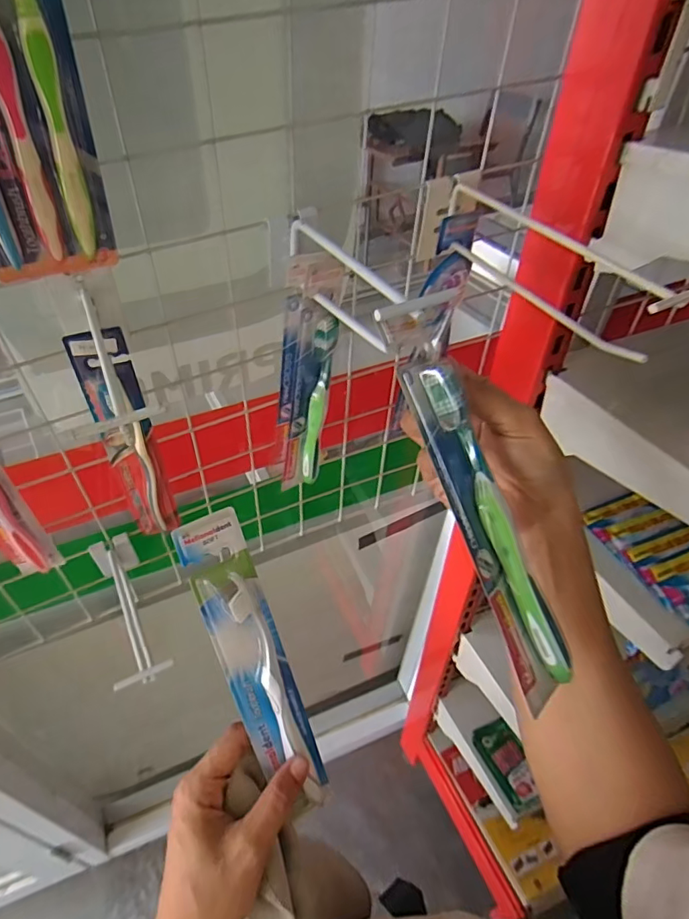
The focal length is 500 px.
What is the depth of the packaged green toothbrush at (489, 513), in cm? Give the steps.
Edges: (410, 313), (546, 702)
Physical size parallel to the image plane: about 22.3 cm
Size in the image = sqrt((546 - 410)^2 + (702 - 313)^2) = 412 px
Distance from the camera = focal length * physical size / size in the image = 500 * 22.3 / 412 = 27.1 cm
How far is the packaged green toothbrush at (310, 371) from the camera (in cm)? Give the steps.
Edges: (316, 253), (295, 486)
Physical size parallel to the image plane: about 20.2 cm
Size in the image = sqrt((316 - 295)^2 + (486 - 253)^2) = 234 px
Distance from the camera = focal length * physical size / size in the image = 500 * 20.2 / 234 = 43.2 cm
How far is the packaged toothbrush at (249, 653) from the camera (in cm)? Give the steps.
Edges: (204, 516), (306, 801)
Physical size parallel to the image plane: about 19.4 cm
Size in the image = sqrt((306 - 204)^2 + (801 - 516)^2) = 303 px
Distance from the camera = focal length * physical size / size in the image = 500 * 19.4 / 303 = 32.0 cm
